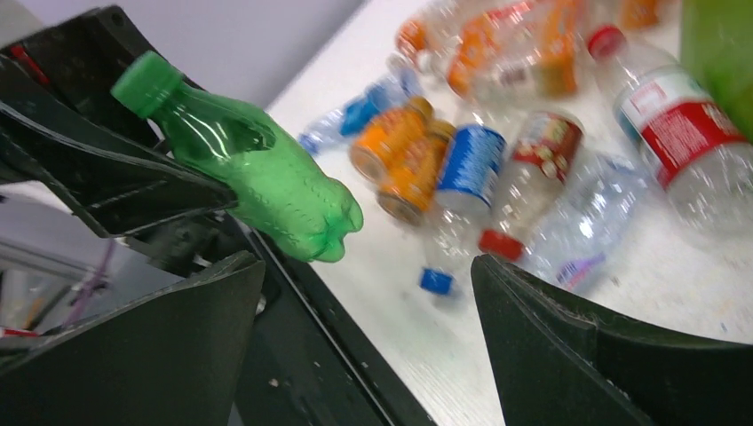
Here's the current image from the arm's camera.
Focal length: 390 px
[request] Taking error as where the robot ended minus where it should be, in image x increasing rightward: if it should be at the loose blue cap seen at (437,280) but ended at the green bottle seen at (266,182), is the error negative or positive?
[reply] negative
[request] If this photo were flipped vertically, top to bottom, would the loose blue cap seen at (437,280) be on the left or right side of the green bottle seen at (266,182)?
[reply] right
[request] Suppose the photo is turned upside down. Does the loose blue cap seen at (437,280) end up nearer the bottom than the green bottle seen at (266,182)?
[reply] no
